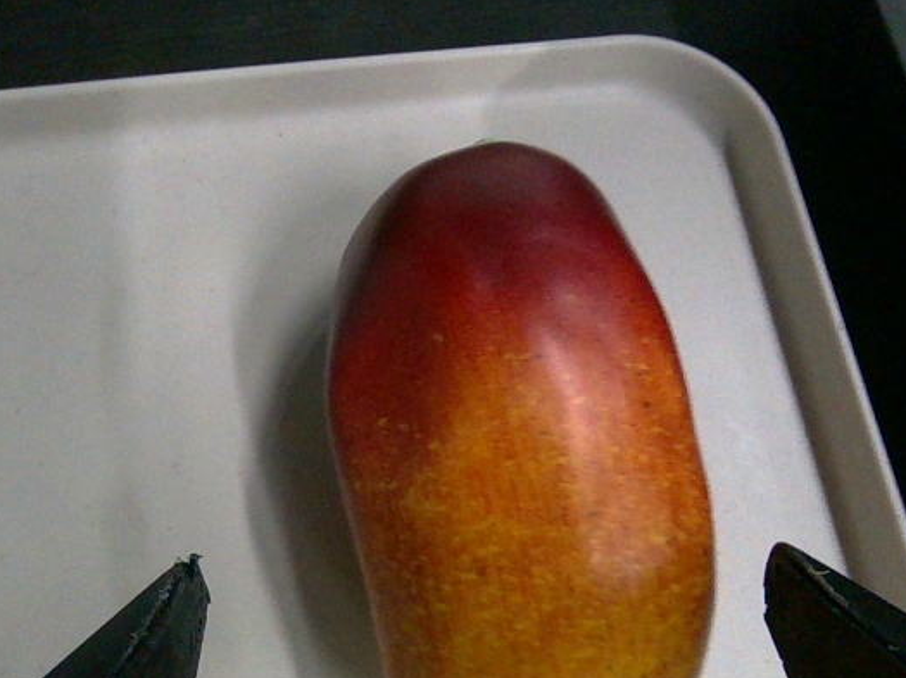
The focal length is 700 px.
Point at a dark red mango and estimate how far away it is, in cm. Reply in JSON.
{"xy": [525, 483], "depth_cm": 9.3}
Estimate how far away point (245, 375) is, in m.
0.157
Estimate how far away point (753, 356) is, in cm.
16.1
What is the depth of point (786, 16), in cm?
18.7
